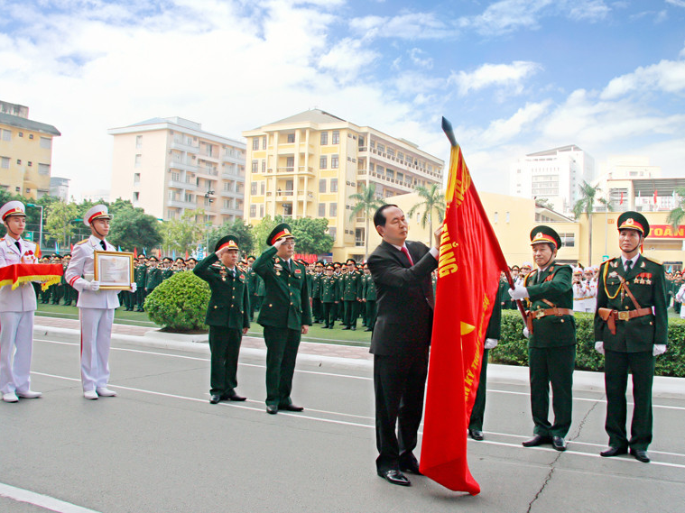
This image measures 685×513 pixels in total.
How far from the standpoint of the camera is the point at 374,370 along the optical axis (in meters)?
4.67

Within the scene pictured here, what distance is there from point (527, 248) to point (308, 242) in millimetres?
21801

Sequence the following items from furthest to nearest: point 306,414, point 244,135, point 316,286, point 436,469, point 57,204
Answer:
point 244,135 > point 57,204 > point 316,286 > point 306,414 > point 436,469

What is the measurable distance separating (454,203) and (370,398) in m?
4.35

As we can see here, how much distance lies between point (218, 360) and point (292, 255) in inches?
62.8

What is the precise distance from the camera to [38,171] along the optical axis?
7220cm

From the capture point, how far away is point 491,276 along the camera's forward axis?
4664 mm

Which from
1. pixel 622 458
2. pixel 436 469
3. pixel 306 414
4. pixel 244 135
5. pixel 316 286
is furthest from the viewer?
pixel 244 135

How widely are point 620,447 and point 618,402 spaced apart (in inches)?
15.6

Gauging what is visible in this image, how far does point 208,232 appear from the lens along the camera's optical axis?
214ft

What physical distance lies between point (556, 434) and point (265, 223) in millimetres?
57222

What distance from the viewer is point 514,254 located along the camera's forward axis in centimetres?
5887

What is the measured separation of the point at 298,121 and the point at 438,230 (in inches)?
2703

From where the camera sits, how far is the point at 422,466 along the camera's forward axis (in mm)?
4037

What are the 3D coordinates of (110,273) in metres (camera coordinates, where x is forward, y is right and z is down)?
(7.28, -2.83, 0.21)

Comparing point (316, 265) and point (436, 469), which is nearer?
point (436, 469)

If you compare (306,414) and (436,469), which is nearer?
(436,469)

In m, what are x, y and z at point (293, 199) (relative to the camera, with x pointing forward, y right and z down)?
(68.77, -5.63, -6.57)

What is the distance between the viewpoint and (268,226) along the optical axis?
6119cm

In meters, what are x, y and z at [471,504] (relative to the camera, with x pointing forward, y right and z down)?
(4.05, 0.88, 1.69)

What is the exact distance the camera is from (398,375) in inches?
176

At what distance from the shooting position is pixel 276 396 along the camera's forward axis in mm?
6815

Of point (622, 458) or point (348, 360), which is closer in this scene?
point (622, 458)
